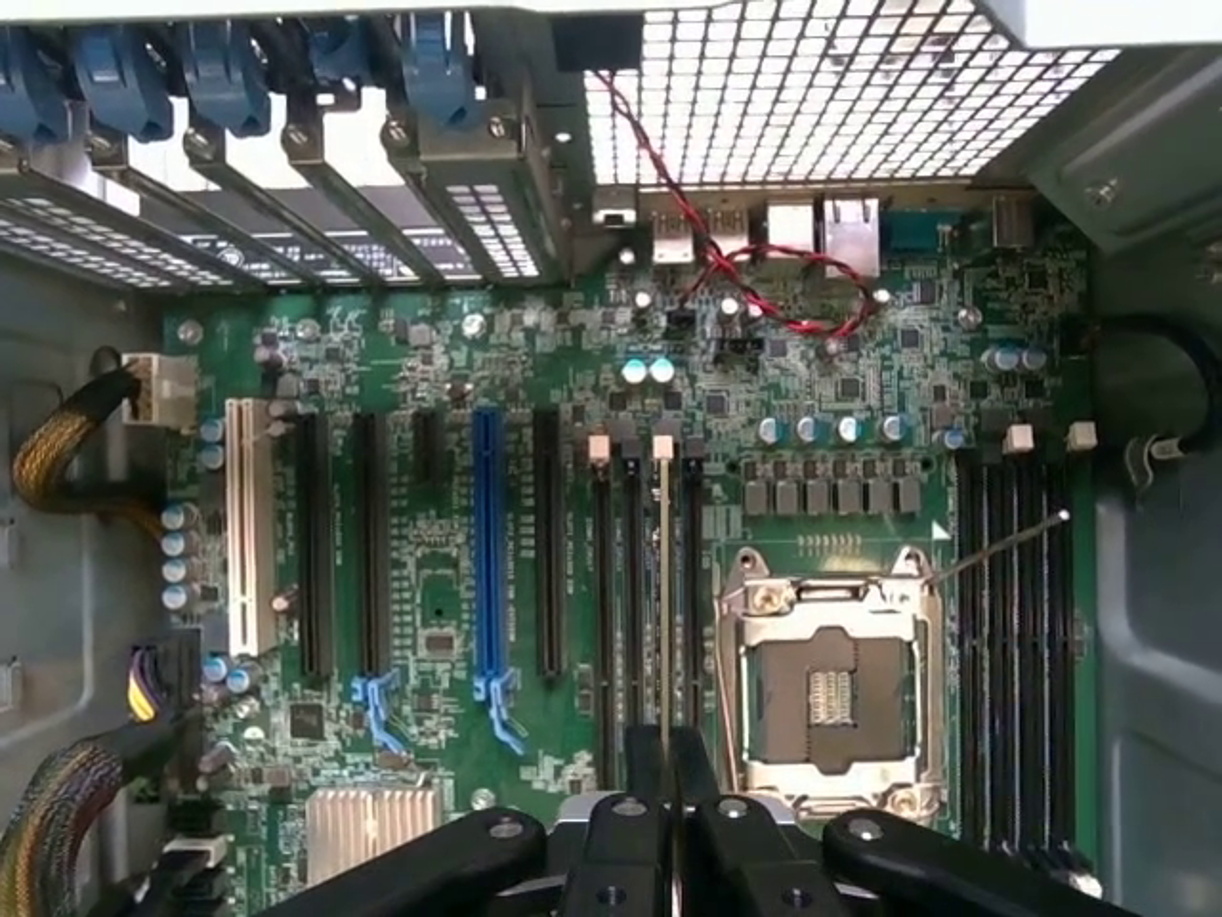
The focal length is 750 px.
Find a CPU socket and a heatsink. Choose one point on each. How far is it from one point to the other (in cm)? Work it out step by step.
CPU socket: at (829, 690), depth ≈ 25.7 cm
Heatsink: at (371, 830), depth ≈ 25.8 cm
Offset across the image ≈ 16.5 cm
Depth offset = 25.8 − 25.7 = 0.1 cm
Straight-line distance = √(offset across the image² + depth offset²) = √(16.5² + 0.1²) = 16.5 cm
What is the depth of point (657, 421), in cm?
25.8
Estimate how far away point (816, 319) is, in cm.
25.9
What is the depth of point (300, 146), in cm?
15.4
